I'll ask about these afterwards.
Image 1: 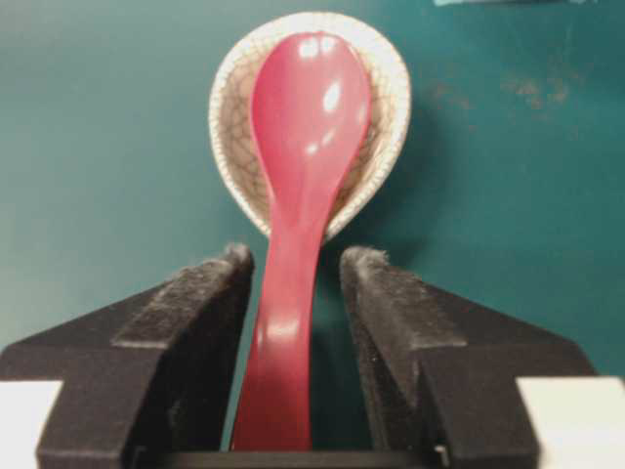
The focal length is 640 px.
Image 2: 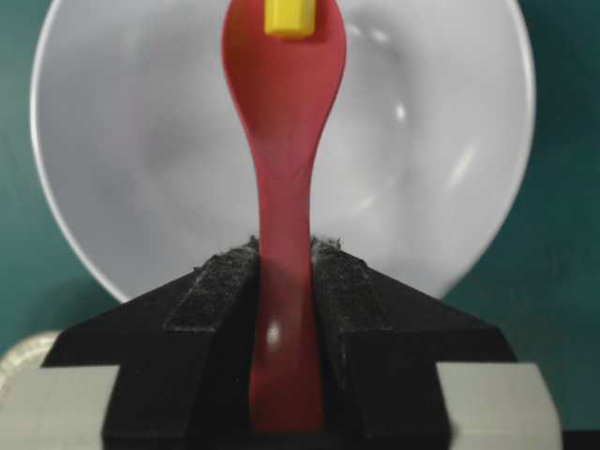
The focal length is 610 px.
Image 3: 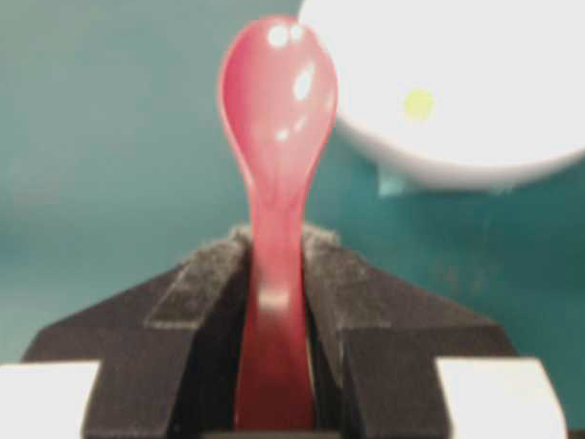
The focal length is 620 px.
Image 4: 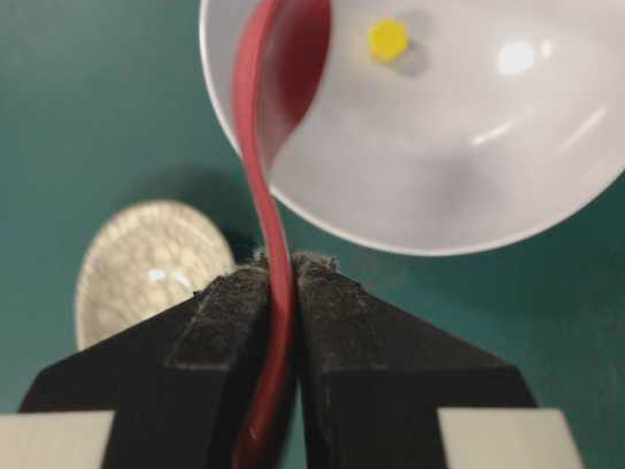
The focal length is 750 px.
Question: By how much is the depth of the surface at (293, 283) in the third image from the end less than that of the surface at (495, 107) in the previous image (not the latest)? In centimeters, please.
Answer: 17.3 centimetres.

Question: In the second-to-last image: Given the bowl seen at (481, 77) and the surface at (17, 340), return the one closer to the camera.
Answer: The surface at (17, 340).

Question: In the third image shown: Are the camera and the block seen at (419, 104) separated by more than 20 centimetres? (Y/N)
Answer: Y.

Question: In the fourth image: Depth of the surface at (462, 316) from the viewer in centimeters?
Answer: 30.0 centimetres.

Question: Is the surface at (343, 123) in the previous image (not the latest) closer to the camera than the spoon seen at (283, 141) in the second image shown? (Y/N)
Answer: N.

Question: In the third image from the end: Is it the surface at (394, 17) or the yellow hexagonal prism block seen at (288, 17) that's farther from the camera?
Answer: The surface at (394, 17).

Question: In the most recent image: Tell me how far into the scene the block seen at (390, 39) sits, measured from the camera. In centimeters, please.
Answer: 28.4 centimetres.

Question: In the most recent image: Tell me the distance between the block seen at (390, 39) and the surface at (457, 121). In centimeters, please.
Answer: 4.1 centimetres.

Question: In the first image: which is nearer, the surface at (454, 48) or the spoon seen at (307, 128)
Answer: The spoon seen at (307, 128).

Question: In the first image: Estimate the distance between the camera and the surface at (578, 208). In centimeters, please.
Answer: 20.6 centimetres.

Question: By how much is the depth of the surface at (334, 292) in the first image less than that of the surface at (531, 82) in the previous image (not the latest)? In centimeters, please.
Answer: 13.1 centimetres.

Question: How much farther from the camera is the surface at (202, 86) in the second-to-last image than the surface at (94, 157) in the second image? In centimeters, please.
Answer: 15.1 centimetres.

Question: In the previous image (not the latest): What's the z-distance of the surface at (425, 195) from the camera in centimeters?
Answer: 31.0 centimetres.

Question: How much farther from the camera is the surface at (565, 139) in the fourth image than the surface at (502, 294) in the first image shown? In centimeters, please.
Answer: 6.9 centimetres.

